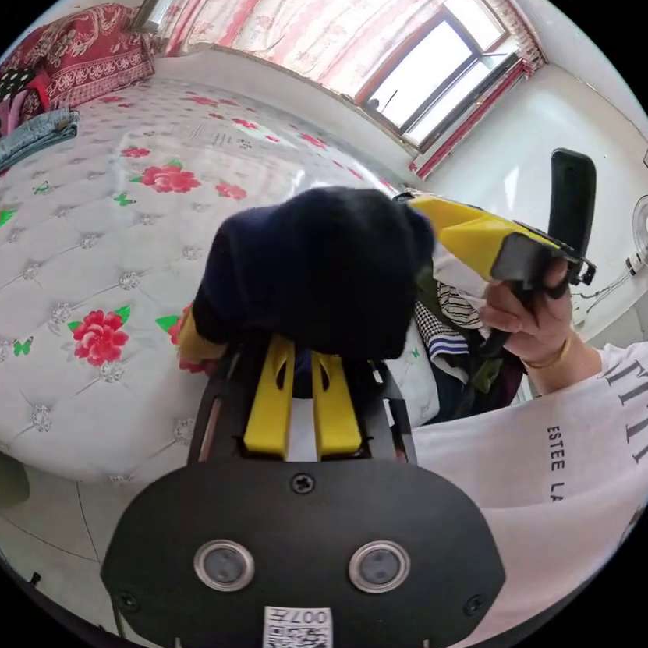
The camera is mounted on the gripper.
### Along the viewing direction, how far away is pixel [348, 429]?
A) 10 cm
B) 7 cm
B

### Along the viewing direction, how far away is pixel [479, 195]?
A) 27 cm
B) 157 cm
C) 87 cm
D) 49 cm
B

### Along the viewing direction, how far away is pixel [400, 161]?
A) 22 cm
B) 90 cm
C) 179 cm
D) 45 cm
C

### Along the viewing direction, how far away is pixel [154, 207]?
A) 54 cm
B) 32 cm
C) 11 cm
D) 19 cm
B

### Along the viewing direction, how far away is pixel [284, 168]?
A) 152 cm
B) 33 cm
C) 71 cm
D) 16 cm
C

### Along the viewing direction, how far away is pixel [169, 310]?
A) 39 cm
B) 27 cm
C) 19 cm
B

